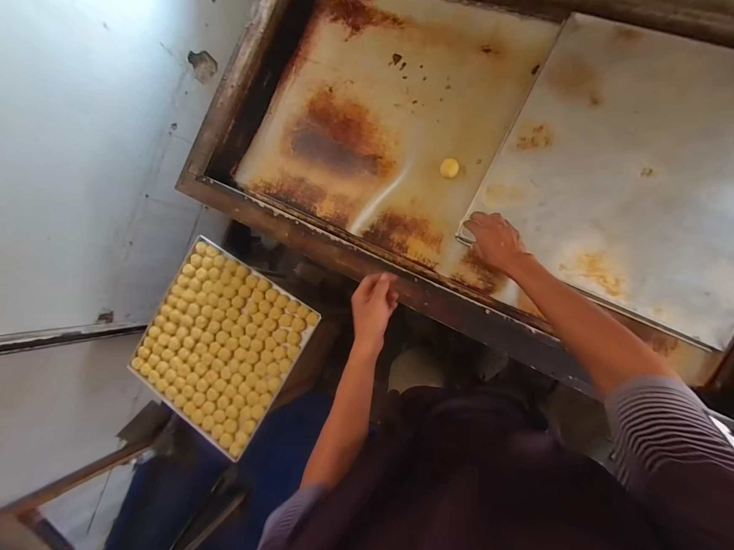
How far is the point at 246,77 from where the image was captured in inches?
31.00

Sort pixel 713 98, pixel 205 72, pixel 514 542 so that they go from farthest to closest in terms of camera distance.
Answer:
pixel 205 72 → pixel 713 98 → pixel 514 542

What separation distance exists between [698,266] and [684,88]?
330 millimetres

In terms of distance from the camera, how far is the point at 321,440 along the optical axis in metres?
0.44

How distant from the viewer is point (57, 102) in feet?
2.72

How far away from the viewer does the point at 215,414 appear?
3.217ft

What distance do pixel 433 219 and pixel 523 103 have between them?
30.8cm

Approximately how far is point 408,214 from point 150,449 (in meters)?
1.78

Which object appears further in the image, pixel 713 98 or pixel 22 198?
pixel 22 198

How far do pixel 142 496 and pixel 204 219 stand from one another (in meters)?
1.65

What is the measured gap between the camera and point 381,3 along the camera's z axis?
0.77 meters

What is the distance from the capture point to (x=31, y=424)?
1163 mm

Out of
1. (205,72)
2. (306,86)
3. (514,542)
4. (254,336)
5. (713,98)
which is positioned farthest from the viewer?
(205,72)

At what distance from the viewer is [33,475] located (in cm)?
121.0

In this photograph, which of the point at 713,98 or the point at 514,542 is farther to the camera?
the point at 713,98

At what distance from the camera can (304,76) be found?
0.82 meters

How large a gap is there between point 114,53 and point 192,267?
0.62m

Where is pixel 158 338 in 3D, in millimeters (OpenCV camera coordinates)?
(-681, 207, 1043)

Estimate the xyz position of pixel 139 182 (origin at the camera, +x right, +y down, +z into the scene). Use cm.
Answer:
(-77.0, -31.4, 108.5)

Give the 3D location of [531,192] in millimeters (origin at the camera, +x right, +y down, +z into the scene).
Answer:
(333, -168, 649)

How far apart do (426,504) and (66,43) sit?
1.23 metres

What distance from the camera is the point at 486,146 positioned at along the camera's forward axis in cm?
70.4

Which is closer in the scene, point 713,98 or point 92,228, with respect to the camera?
point 713,98
